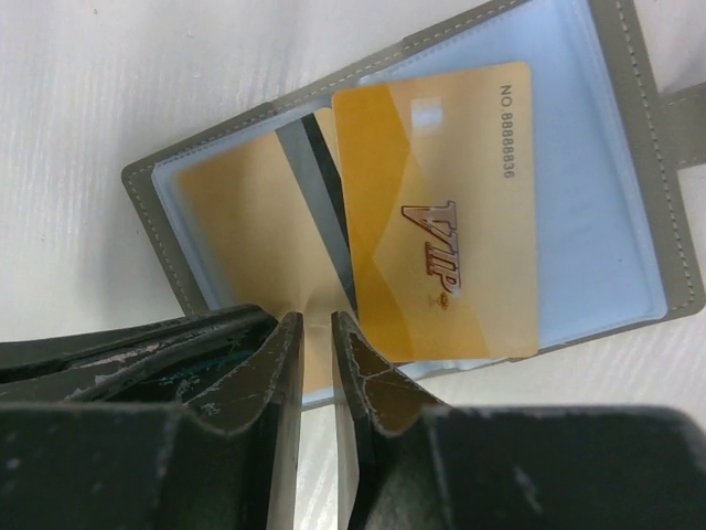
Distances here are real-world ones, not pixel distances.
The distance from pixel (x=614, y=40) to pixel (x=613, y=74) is 0.4 in.
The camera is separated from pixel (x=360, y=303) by 6.1 in.
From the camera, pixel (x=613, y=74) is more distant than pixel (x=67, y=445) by 4.2 in.
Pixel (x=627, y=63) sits 5.4 in from the camera.
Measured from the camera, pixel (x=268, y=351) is 4.1 in away.
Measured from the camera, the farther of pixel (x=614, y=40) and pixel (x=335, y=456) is pixel (x=335, y=456).
